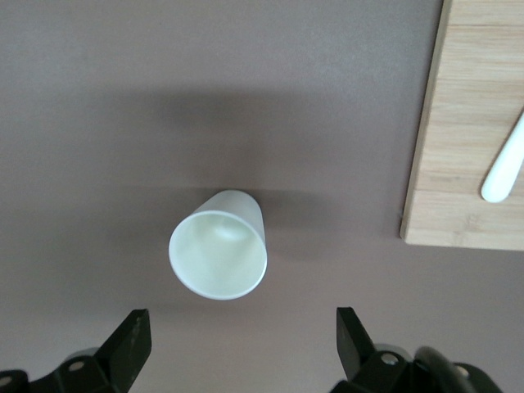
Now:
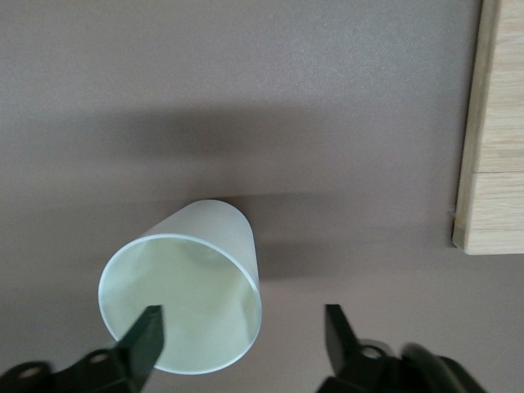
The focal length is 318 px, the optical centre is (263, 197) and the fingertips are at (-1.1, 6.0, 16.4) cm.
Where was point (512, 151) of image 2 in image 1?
[439, 177]
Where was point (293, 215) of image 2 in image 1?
[291, 206]
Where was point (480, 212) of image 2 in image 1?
[416, 216]
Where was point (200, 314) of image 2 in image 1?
[226, 267]
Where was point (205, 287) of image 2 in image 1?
[228, 251]
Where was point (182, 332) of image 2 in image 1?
[216, 277]
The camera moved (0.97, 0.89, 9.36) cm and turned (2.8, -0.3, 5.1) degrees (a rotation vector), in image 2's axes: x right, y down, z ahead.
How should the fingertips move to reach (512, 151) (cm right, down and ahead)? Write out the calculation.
Match in image 1: (439, 177)
Lens distortion: small
With the camera's turn undone = (439, 177) rotated by (-2.8, 0.3, -5.1) degrees = (439, 177)
Parallax in x = 439 - 512 = -73 px
Pixels from centre = 439 - 263 = 176 px
Depth = (focal length * move right - pixels from centre * move ahead) / parallax = (318 * 0.97 - 176 * 9.36) / (-73) = (308.46 - 1647.36) / (-73) = -1338.9 / (-73) = 18.3 cm
Right of the camera ≈ 14.5 cm
Down from the camera ≈ -2.7 cm
From the fingertips = (right, down, depth) - fingertips = (14.5, -2.7, 18.3) - (-1.1, 6.0, 16.4) = (15.6, -8.7, 1.9) cm
Between the fingers? no
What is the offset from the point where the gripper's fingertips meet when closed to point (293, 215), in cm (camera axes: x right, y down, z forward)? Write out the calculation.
Match in image 1: (291, 206)
Lens distortion: small
With the camera's turn undone = (291, 206) rotated by (-2.8, 0.3, -5.1) degrees = (294, 219)
Parallax in y = 219 - 215 = 4 px, too small to triangulate
Depth by eye ≈ 21.1 cm
Right of the camera = (x - centre x) * depth / focal length = (293 - 263) * 21.1 / 318 = 2.0 cm
Down from the camera = (y - centre y) * depth / focal length = (215 - 197) * 21.1 / 318 = 1.2 cm
From the fingertips = (right, down, depth) - fingertips = (2.0, 1.2, 21.1) - (-1.1, 6.0, 16.4) = (3.1, -4.8, 4.7) cm
Between the fingers? no
